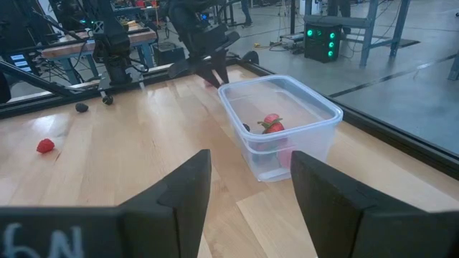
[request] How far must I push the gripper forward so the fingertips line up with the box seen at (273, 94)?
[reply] 30.6 centimetres
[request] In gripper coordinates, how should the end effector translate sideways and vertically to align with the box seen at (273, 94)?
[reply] Right: 6.6 centimetres, down: 3.2 centimetres
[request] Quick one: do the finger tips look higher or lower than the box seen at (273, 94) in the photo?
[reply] Lower
